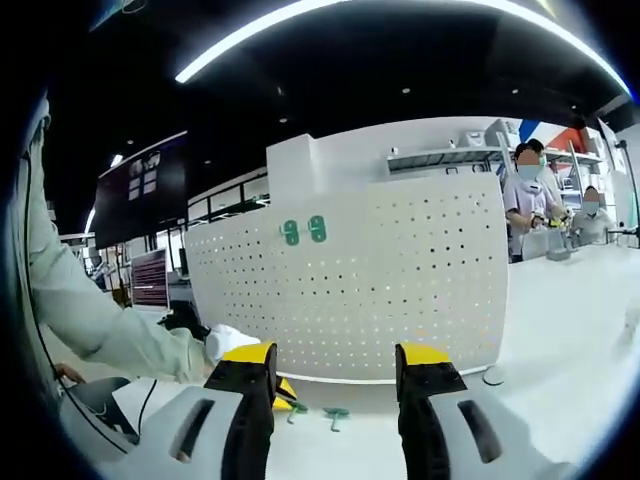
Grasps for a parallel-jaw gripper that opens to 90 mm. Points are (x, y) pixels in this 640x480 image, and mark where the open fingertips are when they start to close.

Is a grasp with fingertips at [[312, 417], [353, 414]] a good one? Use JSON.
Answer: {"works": false, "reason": "slips"}

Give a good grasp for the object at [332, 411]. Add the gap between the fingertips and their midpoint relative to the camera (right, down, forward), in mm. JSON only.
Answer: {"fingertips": [[320, 424], [349, 404]], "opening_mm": 67, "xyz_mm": [7, 285, 276]}

